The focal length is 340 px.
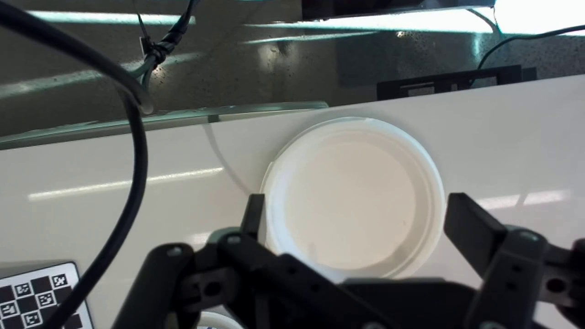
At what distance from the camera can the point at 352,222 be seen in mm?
429

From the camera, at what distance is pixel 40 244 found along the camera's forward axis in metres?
0.449

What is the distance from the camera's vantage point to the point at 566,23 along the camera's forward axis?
3.929ft

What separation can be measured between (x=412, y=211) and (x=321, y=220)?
0.383ft

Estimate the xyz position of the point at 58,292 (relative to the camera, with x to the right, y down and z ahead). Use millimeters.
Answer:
(-311, 167, 444)

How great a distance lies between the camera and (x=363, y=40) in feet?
3.965

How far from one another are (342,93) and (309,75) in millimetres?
138

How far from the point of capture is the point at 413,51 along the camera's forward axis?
1.211m

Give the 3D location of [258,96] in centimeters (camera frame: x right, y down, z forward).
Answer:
(-13.0, -26.3, 125.1)

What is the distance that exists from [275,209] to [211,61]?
0.968m

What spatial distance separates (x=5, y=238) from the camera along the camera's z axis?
44.8 centimetres

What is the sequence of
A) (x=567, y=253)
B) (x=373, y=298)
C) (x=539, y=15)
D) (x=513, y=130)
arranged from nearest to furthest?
1. (x=373, y=298)
2. (x=567, y=253)
3. (x=513, y=130)
4. (x=539, y=15)

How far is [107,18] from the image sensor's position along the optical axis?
47.39 inches

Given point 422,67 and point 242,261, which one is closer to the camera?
point 242,261

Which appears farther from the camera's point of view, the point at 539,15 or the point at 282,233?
the point at 539,15

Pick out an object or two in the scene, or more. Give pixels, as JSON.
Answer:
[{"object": "black cable", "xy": [140, 156]}]

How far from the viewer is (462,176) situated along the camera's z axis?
1.374 feet

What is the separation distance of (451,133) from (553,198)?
6.06 inches
